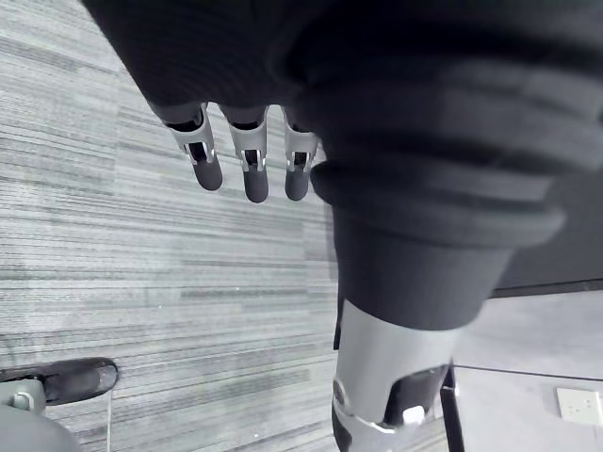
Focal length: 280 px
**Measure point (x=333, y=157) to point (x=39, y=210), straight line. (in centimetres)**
It's about 65.3 cm.

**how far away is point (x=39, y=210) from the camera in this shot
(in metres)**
Around 0.504 m.

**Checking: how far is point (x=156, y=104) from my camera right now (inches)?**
About 3.5 in from the camera.

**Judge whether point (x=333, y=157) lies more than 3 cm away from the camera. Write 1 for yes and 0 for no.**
1

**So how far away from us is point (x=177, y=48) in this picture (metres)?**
Looks like 0.067 m.

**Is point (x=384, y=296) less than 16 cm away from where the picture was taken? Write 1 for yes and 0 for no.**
1

